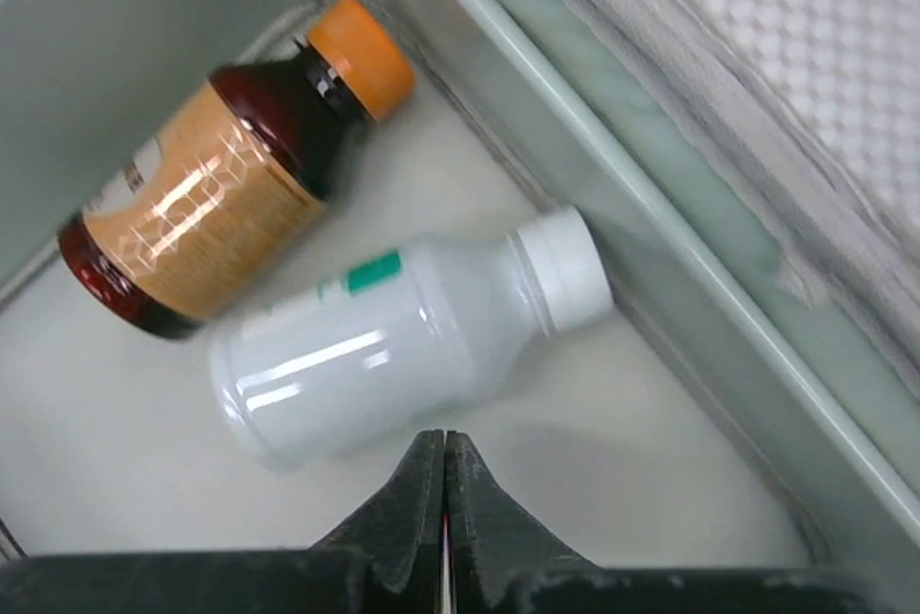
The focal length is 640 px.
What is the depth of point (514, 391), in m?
0.190
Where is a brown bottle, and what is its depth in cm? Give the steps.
Location: (235, 174)
Endpoints: (107, 306), (378, 26)
Size in the image = sqrt((378 - 107)^2 + (306 - 26)^2) = 390 px
Real size: about 9.9 cm
Depth = focal length * real size / size in the image = 640 * 9.9 / 390 = 16.2 cm
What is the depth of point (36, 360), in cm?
21.0
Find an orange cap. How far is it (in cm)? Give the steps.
Location: (347, 36)
Endpoints: (340, 76), (388, 36)
Size in the image = sqrt((388 - 340)^2 + (76 - 36)^2) = 62 px
Real size: about 1.6 cm
Depth = focal length * real size / size in the image = 640 * 1.6 / 62 = 16.5 cm
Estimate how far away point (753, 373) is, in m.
0.126
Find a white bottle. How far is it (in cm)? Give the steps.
Location: (404, 336)
Endpoints: (221, 405), (600, 261)
Size in the image = sqrt((600 - 221)^2 + (405 - 261)^2) = 405 px
Real size: about 9.8 cm
Depth = focal length * real size / size in the image = 640 * 9.8 / 405 = 15.5 cm
